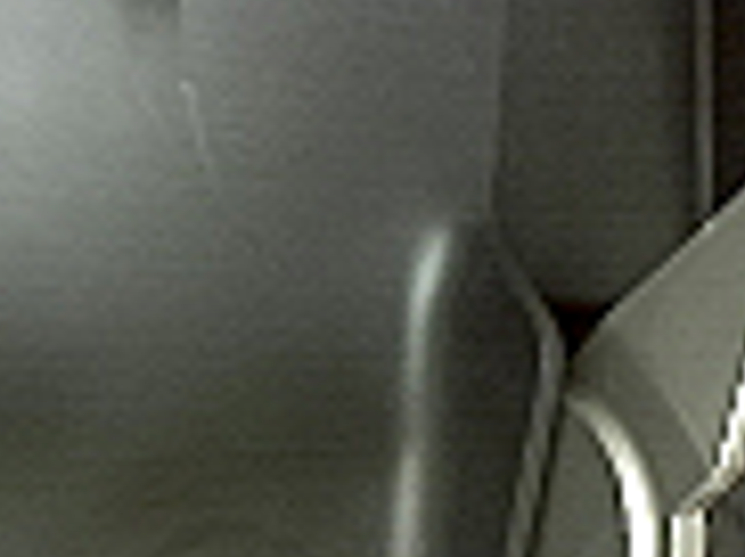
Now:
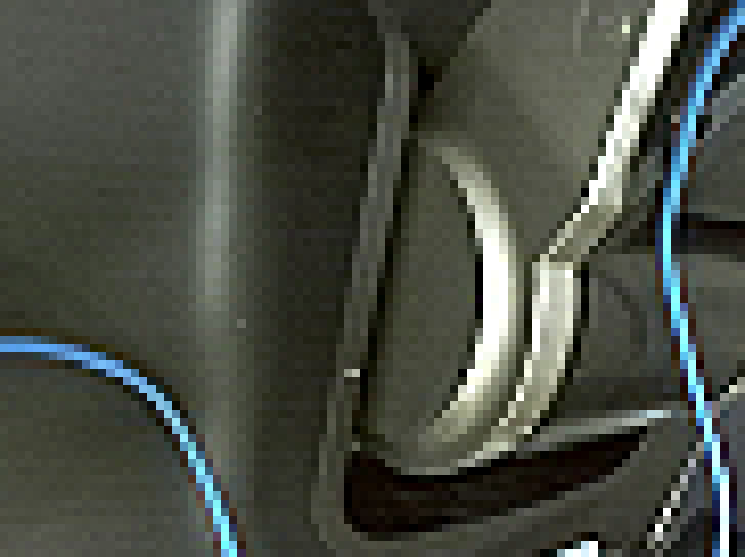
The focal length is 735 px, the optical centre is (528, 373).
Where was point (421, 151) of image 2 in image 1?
[571, 407]
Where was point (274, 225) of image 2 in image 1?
[449, 472]
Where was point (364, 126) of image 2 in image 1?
[526, 399]
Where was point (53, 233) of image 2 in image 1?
[292, 502]
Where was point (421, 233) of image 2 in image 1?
[571, 478]
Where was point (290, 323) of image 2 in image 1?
[461, 550]
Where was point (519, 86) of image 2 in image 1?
[653, 368]
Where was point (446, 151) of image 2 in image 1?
[592, 413]
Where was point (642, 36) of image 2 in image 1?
out of view
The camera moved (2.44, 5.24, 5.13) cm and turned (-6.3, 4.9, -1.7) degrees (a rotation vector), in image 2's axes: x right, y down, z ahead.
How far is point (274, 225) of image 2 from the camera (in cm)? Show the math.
Same point in image 1: (449, 472)
Lens distortion: small
Corrected for the turn = (449, 472) rotated by (6.3, -4.9, 1.7) degrees = (384, 388)
Shift in y = 388 − 225 = 163 px
Pixels from centre = 388 − 373 = 15 px
Depth = (focal length × move down − pixels from centre × move ahead) ÷ shift = (735 × 5.24 − 15 × 5.13) ÷ 163 = (3851.4 − 76.95) ÷ 163 = 3774.45 ÷ 163 = 23.2 cm
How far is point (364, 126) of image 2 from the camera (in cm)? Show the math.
Same point in image 1: (526, 399)
Lens distortion: small
Corrected for the turn = (526, 399) rotated by (6.3, -4.9, 1.7) degrees = (463, 317)
Shift in y = 317 − 126 = 191 px
Pixels from centre = 317 − 373 = -56 px
Depth = (focal length × move down − pixels from centre × move ahead) ÷ shift = (735 × 5.24 − (-56) × 5.13) ÷ 191 = (3851.4 − (-287.28)) ÷ 191 = 4138.68 ÷ 191 = 21.7 cm
